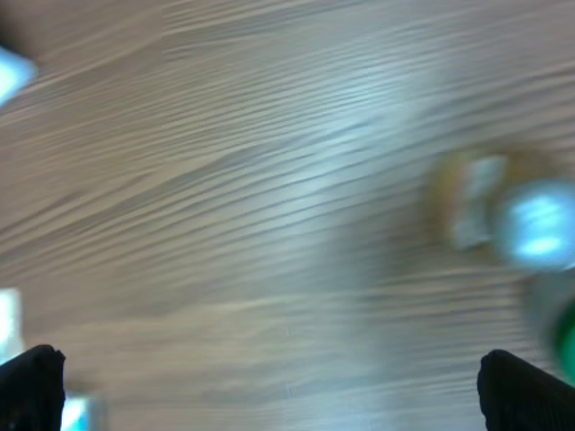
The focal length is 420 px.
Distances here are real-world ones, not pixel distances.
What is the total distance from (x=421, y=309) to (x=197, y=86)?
247 mm

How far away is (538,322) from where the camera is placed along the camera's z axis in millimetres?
265

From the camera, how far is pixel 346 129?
311mm

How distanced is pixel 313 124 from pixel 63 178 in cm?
23.3

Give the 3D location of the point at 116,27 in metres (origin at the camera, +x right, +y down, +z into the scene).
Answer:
(-0.144, -0.158, 0.347)

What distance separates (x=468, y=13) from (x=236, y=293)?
270mm

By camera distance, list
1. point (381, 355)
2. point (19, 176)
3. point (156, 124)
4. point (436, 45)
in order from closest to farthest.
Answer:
1. point (436, 45)
2. point (381, 355)
3. point (156, 124)
4. point (19, 176)

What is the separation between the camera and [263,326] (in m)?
0.344

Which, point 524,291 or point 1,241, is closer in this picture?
point 524,291

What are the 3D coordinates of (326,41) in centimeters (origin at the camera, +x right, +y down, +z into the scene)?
(2.9, -12.9, 30.8)

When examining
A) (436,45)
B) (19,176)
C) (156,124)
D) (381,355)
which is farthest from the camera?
(19,176)

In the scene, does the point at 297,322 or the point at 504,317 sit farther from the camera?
the point at 297,322

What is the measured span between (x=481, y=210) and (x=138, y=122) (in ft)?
0.919

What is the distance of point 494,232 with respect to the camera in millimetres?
275

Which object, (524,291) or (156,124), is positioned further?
(156,124)

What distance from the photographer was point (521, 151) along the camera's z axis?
285 mm

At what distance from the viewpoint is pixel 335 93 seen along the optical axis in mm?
311

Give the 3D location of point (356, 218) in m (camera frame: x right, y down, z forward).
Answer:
(0.053, 0.002, 0.317)

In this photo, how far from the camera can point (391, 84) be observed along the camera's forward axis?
0.301 metres

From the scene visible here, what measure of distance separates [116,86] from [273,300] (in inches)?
8.83

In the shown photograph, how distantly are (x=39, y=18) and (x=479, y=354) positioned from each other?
45.9 centimetres

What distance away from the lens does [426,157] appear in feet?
0.985

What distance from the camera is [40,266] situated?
0.391m
